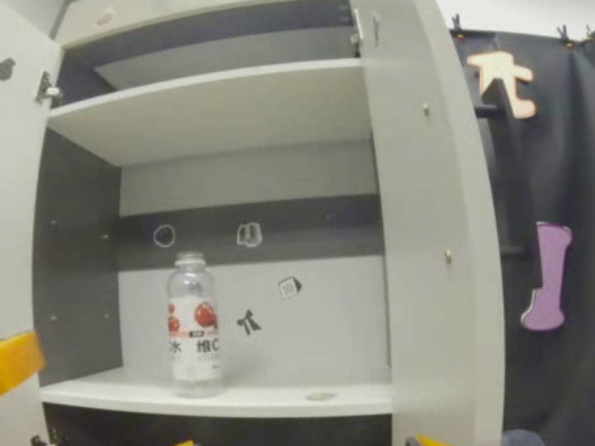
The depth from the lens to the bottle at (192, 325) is 510 mm.
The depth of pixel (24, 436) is 414 mm.
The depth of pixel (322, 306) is 736 mm.
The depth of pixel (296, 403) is 434 mm.
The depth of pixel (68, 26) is 567 mm.
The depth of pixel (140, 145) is 701 mm.
